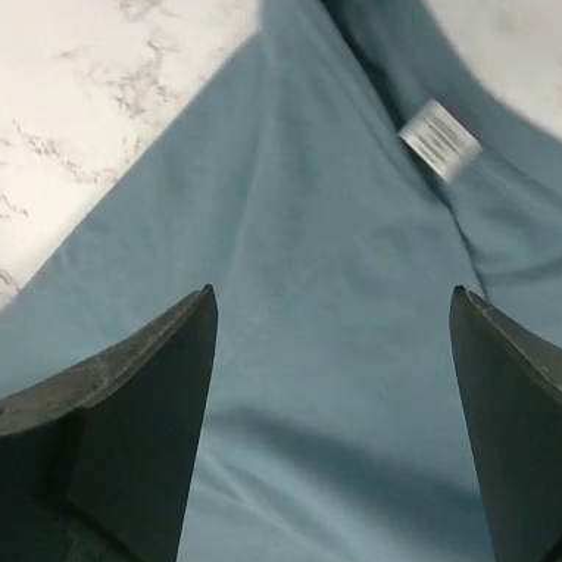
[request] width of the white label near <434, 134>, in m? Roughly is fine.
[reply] 0.03 m
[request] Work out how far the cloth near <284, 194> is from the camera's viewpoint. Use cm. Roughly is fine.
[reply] 27 cm
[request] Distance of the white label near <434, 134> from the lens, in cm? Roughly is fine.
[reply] 23 cm
